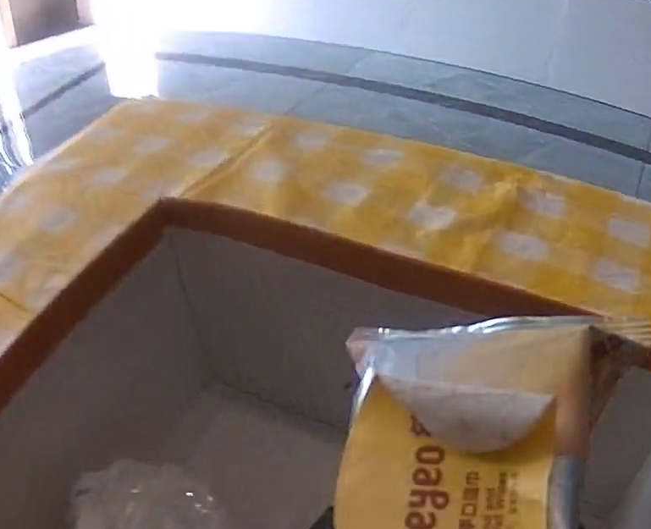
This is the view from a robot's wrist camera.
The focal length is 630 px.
Check which of the spot at (146, 149) and the spot at (240, 500) is farther from the camera. Return JSON. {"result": "spot at (146, 149)"}
Estimate the camera's range to the yellow wipes packet at (460, 487). [cm] Return JSON. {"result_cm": 10.6}
What distance separates the spot at (293, 335) from the camera? [cm] Return JSON. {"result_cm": 25.9}
What is the distance between the camera and the open cardboard box at (36, 344)? [cm] Return JSON. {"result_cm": 19.9}
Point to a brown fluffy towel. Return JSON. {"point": null}
